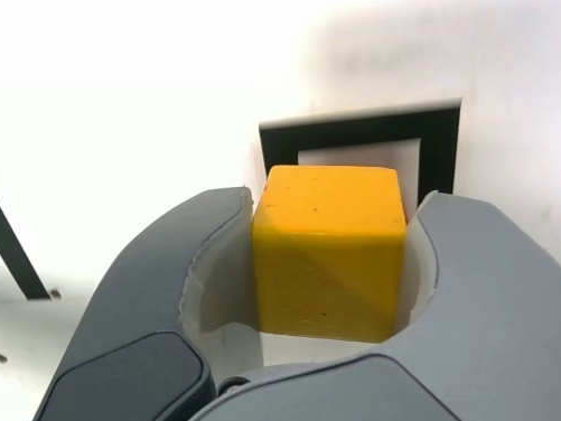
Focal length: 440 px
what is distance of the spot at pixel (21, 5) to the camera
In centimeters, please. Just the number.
20.3
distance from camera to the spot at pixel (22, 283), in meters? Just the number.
0.294
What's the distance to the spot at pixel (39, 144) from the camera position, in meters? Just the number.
0.239
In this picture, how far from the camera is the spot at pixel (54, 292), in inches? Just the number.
11.7
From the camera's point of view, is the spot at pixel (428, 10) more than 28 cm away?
no
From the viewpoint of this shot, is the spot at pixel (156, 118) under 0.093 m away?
no
